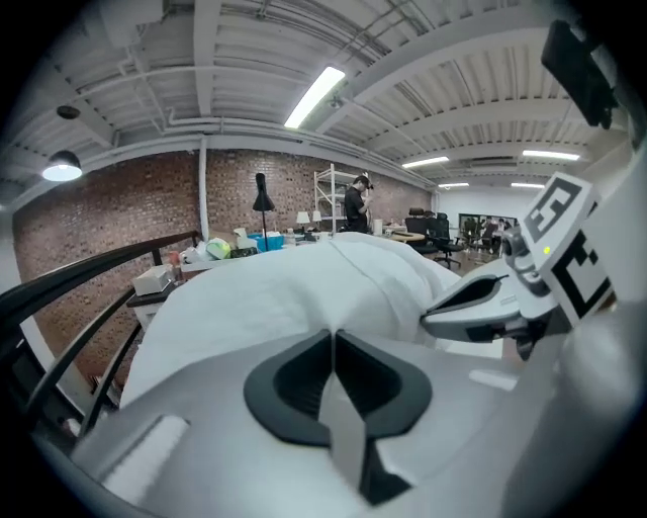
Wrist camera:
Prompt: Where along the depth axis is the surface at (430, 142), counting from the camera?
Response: roughly 9.5 feet

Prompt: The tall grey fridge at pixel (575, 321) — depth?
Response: not found

